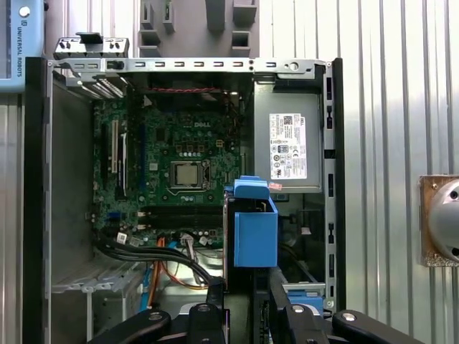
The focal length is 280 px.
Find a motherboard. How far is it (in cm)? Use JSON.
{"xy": [166, 164], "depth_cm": 46.8}
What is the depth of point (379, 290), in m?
0.491
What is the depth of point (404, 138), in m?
0.497
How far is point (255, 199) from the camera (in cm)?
13.7
